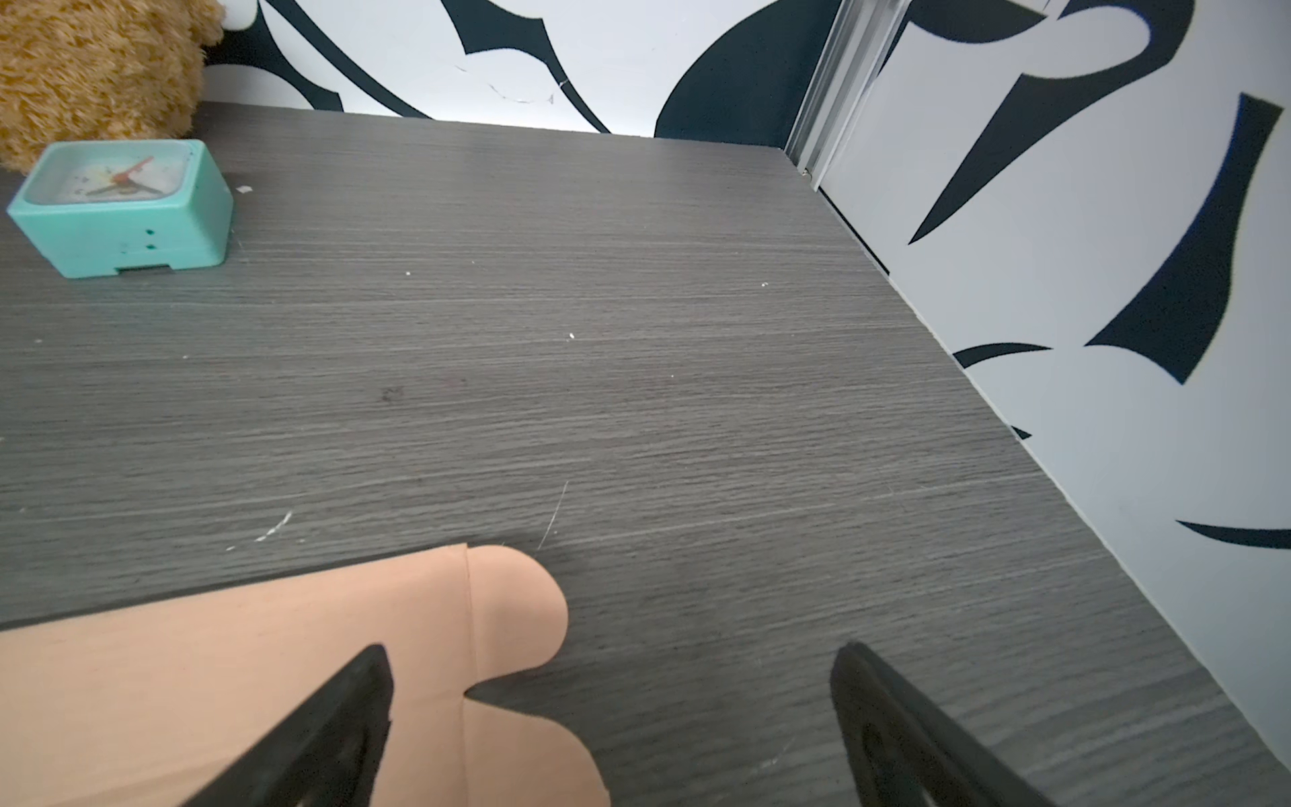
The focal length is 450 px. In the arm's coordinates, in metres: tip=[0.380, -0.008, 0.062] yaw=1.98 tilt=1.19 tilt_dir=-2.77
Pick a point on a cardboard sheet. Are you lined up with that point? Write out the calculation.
Cardboard sheet: pixel (141, 693)
Spot straight below the gripper: (594, 714)
Offset right in the image ≈ -0.122 m
Offset up in the image ≈ 0.003 m
Image right, in the arm's axes = (cos(yaw), sin(yaw)) = (cos(1.98), sin(1.98)) = (-0.398, 0.917)
Image up, in the arm's axes = (-sin(yaw), cos(yaw)) = (-0.917, -0.398)
Move = offset right × image right + offset up × image up = -0.122 × (-0.398, 0.917) + 0.003 × (-0.917, -0.398) = (0.046, -0.113) m
Goal = tip + move = (0.380, -0.008) + (0.046, -0.113) = (0.426, -0.121) m
Distance to move = √(0.046² + (-0.113)²) = 0.122 m
Lined up (within 0.02 m)? 0.122 ≥ 0.02, so no
